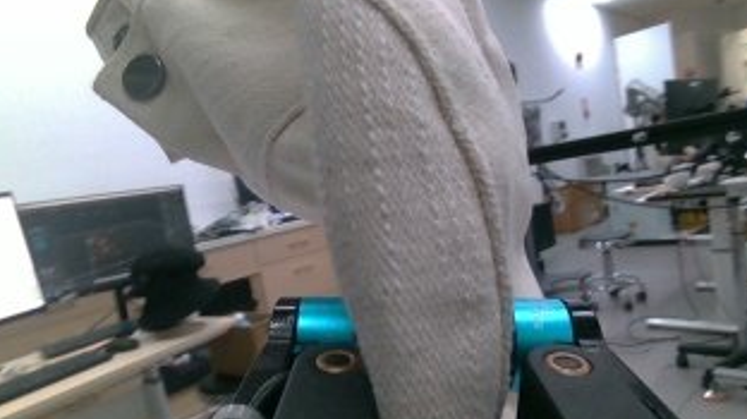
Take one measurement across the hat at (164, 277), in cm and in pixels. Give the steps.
Actual span ≈ 21.9 cm
Edge pixels: (152, 252), (184, 316)
Apparent span = √((184 - 152)² + (316 - 252)²) = 72 px
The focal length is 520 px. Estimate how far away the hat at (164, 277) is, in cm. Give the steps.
Distance = focal length · actual span / apparent span = 520 · 21.9 / 72 = 158.2 cm
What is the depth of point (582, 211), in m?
4.89
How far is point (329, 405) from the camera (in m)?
0.07
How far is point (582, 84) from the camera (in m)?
5.18
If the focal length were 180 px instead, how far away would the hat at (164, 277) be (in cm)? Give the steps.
Distance = focal length · actual span / apparent span = 180 · 21.9 / 72 = 54.7 cm
